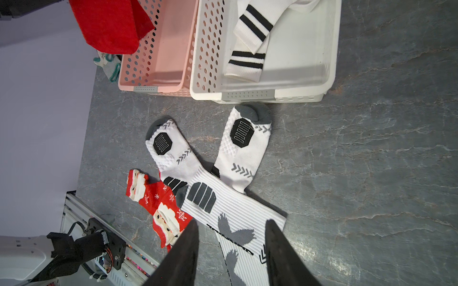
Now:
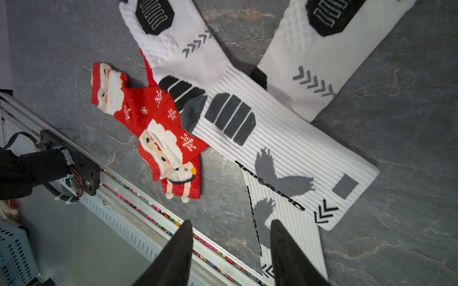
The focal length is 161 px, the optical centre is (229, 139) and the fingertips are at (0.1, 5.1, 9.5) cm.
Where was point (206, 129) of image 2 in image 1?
[188, 205]
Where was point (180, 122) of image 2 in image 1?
[176, 202]
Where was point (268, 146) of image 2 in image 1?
[224, 211]
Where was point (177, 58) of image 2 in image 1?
[174, 165]
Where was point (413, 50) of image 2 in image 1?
[282, 149]
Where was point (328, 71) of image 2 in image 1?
[248, 163]
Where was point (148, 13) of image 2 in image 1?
[159, 144]
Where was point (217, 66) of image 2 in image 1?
[194, 167]
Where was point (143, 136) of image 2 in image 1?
[155, 214]
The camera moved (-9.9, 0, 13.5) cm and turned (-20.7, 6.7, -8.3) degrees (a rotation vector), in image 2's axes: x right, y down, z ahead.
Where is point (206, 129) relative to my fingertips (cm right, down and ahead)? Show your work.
Same point in image 1: (188, 205)
Lens distortion: small
Corrected for the turn = (188, 205) rotated by (20.7, -6.7, 8.3) degrees = (166, 137)
Shift in x = 166 - 206 = -40 px
Pixels from centre = 166 - 229 = -63 px
Depth = (focal length × move right - pixels from centre × move ahead) / shift = (161 × (-9.9) - (-63) × 13.5) / (-40) = (-1593.9 - (-850.5)) / (-40) = -743.4 / (-40) = 18.6 cm
Right of the camera = (x - centre x) × depth / focal length = (206 - 229) × 18.6 / 161 = -2.7 cm
Down from the camera = (y - centre y) × depth / focal length = (129 - 139) × 18.6 / 161 = -1.2 cm
From the fingertips = (right, down, depth) - fingertips = (-2.7, -1.2, 18.6) - (0.1, 5.1, 9.5) = (-2.8, -6.3, 9.1) cm
If I closed now, would that point be between the fingertips? no
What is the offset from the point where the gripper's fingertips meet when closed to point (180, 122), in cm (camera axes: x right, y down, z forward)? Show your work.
Same point in image 1: (176, 202)
Lens distortion: small
Corrected for the turn = (176, 202) rotated by (20.7, -6.7, 8.3) degrees = (154, 133)
Shift in x = 154 - 180 = -26 px
Pixels from centre = 154 - 229 = -75 px
Depth = (focal length × move right - pixels from centre × move ahead) / shift = (161 × (-9.9) - (-75) × 13.5) / (-26) = (-1593.9 - (-1012.5)) / (-26) = -581.4 / (-26) = 22.4 cm
Right of the camera ≈ -6.8 cm
Down from the camera ≈ -2.2 cm
From the fingertips = (right, down, depth) - fingertips = (-6.8, -2.2, 22.4) - (0.1, 5.1, 9.5) = (-6.9, -7.3, 12.9) cm
If I closed now, would that point be between the fingertips? no
